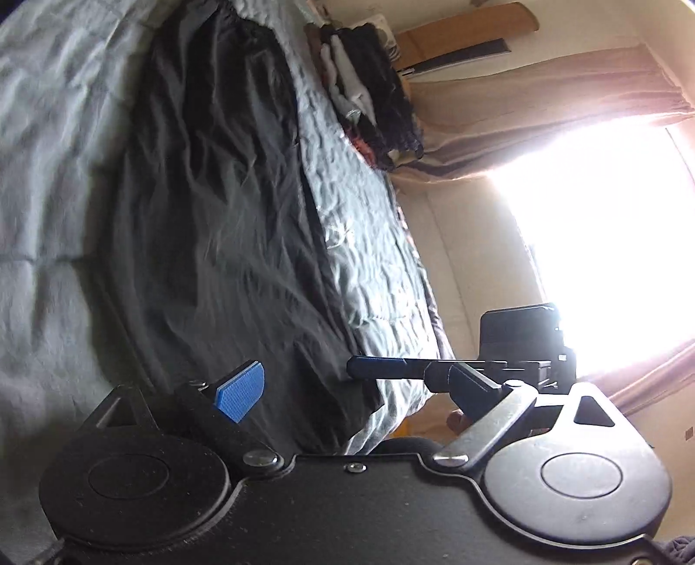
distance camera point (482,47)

It's roughly 4.9 feet from the lens.

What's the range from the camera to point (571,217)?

The camera is 4.4 feet from point (571,217).

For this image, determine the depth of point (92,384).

Roughly 0.3 feet from the viewpoint.

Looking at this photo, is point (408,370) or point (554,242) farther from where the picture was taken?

Point (554,242).

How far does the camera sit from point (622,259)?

That's 4.0 feet.

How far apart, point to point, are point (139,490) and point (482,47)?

They're about 7.4 feet apart.

